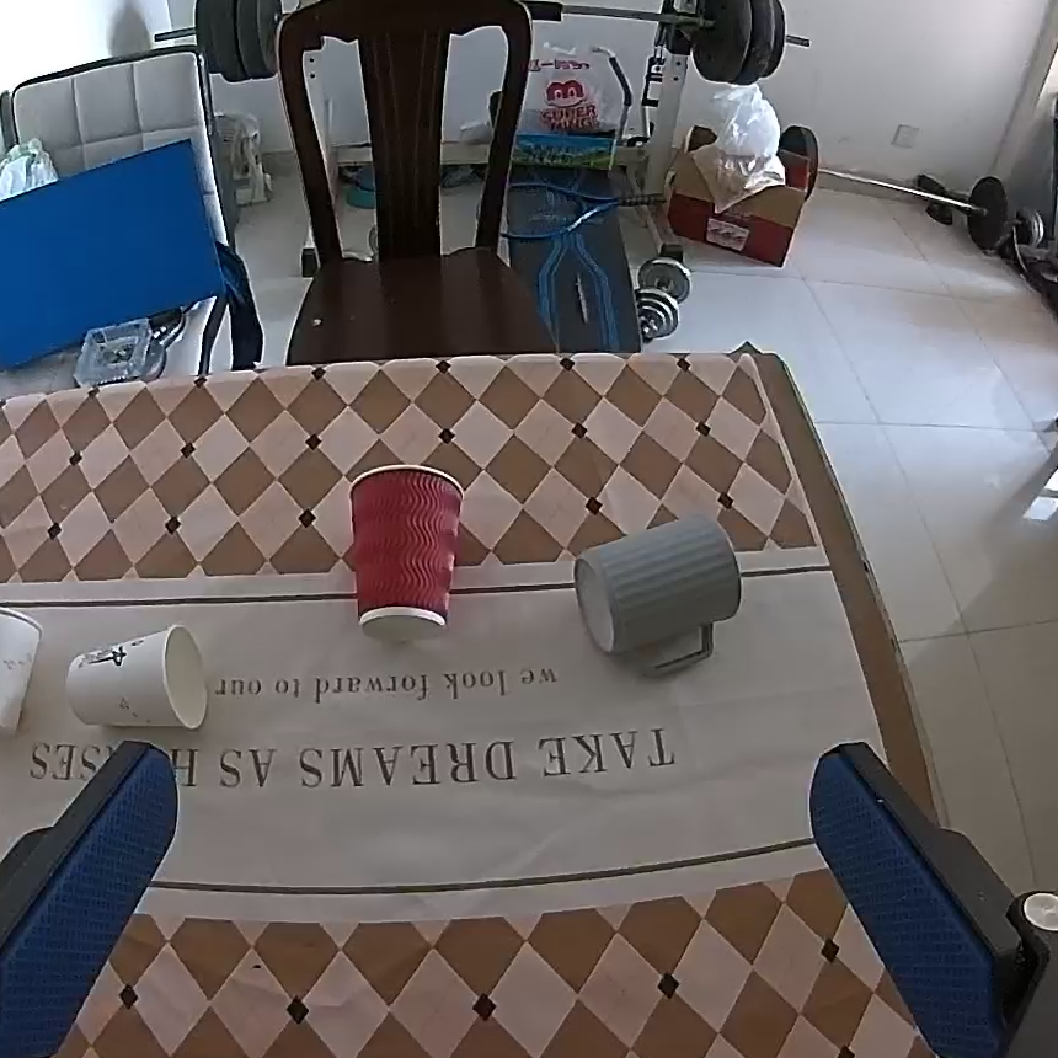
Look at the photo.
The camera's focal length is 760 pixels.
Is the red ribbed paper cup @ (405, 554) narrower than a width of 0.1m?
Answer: yes
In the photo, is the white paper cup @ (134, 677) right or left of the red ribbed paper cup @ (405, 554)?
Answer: left
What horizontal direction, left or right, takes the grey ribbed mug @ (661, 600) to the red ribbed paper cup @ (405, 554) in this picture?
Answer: left
